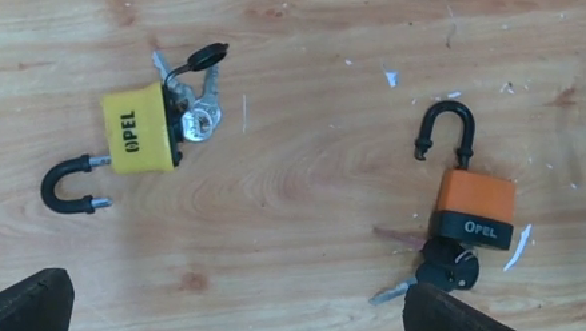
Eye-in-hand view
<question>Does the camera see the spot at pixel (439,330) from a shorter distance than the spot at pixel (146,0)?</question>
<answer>yes</answer>
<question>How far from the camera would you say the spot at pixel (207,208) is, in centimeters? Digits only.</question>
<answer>34.0</answer>
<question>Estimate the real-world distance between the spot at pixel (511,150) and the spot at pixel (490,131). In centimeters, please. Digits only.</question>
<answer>1.9</answer>
